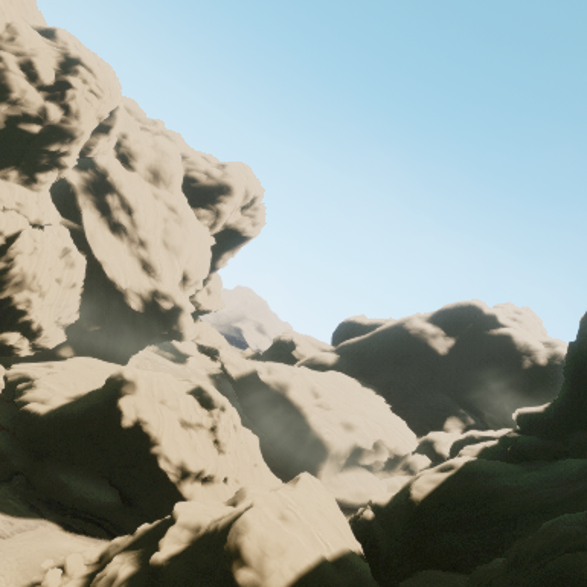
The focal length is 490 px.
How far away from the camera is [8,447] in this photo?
3871cm

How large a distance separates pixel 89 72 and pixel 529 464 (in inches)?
2457

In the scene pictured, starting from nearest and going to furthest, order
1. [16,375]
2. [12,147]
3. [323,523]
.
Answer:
[323,523] < [16,375] < [12,147]

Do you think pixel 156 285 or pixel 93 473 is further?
pixel 156 285

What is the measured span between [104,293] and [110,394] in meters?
38.3

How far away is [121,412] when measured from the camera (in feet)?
125

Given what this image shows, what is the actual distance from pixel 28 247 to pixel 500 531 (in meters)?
52.6

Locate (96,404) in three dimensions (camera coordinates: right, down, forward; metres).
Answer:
(-16.45, 9.52, 39.89)

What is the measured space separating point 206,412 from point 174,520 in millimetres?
14990

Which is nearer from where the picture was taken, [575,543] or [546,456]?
[575,543]

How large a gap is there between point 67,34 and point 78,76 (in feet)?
29.1

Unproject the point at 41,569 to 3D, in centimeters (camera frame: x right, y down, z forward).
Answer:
(-1535, 1689, 2776)

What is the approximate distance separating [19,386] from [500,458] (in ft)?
143

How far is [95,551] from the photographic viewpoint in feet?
96.0

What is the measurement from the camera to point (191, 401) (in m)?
43.5

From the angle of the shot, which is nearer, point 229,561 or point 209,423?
point 229,561

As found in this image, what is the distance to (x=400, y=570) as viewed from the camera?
29080 millimetres

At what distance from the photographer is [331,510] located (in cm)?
3071

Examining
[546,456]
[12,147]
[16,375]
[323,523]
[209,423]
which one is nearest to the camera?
[323,523]

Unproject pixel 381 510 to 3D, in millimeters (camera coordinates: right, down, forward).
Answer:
(7542, 18667, 39547)

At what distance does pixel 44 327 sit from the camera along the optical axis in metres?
60.1

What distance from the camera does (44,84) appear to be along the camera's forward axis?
57.2 meters

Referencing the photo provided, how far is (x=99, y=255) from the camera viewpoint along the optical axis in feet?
240
